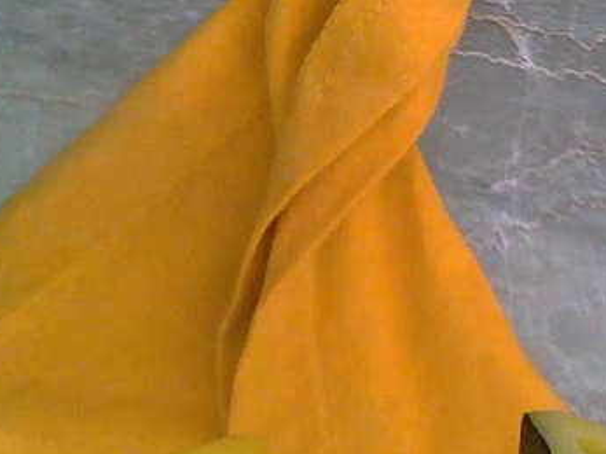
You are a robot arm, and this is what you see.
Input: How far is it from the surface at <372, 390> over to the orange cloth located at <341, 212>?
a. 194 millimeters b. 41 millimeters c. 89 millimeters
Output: b
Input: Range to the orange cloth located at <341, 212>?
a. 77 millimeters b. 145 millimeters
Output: b
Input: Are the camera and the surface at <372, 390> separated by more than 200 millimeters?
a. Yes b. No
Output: b
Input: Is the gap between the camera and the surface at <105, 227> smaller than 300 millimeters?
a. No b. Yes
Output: b
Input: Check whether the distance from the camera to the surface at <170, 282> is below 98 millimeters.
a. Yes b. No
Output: b
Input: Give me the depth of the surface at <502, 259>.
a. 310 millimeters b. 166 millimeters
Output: b
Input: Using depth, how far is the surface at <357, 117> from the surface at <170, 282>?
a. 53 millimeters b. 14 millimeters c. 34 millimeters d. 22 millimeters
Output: a
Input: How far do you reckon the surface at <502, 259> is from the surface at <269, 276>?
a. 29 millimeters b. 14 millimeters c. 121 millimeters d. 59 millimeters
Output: d
